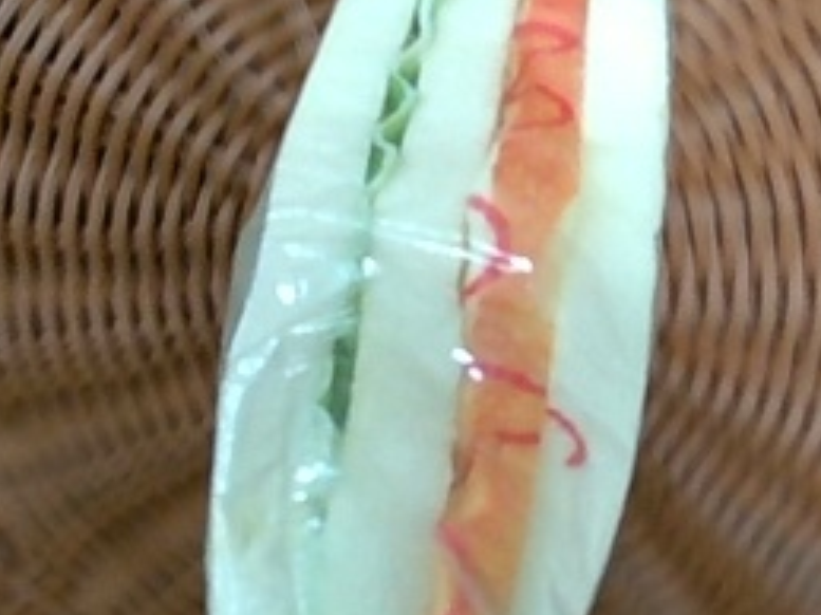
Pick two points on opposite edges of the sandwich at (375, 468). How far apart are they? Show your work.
Physical size ≈ 4.7 cm
Opposite edges: (216, 451), (626, 496)
Size in pixels = sqrt((626 - 216)^2 + (496 - 451)^2) = 412 px
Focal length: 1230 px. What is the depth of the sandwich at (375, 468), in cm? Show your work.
Depth = focal length * physical size / size in pixels = 1230 * 4.7 / 412 = 14.0 cm
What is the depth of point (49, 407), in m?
0.237
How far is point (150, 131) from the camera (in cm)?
22.6
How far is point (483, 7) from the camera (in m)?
0.161
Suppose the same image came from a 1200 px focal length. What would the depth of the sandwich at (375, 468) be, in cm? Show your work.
Depth = focal length * physical size / size in pixels = 1200 * 4.7 / 412 = 13.7 cm
